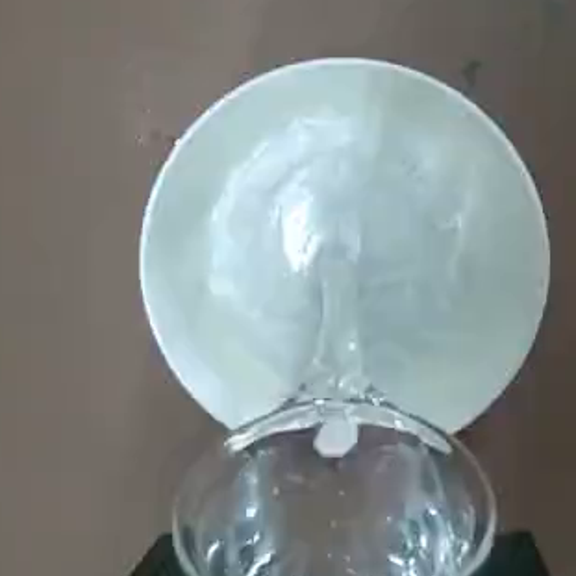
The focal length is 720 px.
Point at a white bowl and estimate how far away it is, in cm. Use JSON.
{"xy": [363, 156], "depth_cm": 22.1}
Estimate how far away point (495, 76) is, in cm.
24.0
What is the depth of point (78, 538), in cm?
26.9
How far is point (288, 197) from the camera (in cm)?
22.7
